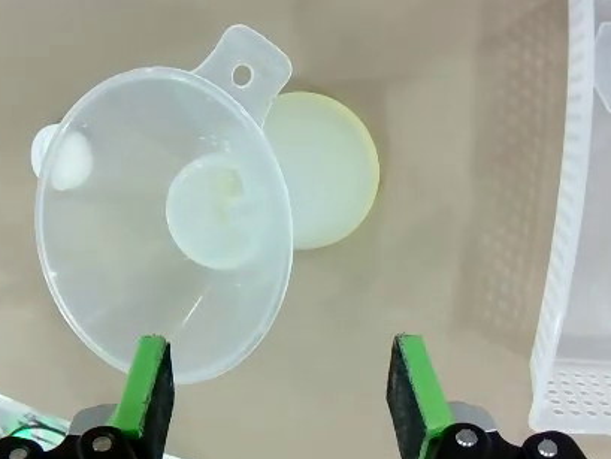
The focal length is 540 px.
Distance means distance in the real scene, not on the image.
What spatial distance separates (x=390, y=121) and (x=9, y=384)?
44.7 centimetres

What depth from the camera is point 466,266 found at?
36.3 cm

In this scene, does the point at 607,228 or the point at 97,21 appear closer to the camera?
the point at 607,228

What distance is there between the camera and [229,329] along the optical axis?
175mm

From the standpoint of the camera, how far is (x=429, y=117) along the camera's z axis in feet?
1.139

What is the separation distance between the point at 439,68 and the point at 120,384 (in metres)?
0.366

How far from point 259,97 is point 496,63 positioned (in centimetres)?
23.7

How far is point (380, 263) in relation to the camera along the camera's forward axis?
1.231ft

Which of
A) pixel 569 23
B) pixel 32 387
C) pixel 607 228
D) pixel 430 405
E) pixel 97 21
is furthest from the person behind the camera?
pixel 32 387

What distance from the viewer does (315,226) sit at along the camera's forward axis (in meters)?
0.356

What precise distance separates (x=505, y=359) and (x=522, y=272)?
6.5 centimetres

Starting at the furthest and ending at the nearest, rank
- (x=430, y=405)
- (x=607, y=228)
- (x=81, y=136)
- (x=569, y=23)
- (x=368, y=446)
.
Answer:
(x=368, y=446)
(x=607, y=228)
(x=569, y=23)
(x=81, y=136)
(x=430, y=405)

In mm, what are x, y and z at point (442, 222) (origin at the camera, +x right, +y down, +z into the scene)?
(93, -5, 360)

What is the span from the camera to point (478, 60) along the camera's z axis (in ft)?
1.089

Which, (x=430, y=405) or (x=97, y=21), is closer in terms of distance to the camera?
(x=430, y=405)

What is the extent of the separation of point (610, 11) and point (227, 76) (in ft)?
0.955

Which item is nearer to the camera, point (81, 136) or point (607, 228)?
point (81, 136)

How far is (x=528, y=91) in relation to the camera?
0.329 metres

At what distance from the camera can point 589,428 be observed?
292 mm

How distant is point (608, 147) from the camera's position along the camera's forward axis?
32.4cm

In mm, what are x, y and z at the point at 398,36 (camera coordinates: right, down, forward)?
(62, -126, 339)

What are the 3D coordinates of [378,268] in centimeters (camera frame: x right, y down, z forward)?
(5.1, 2.7, 37.6)

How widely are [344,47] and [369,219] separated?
117 mm
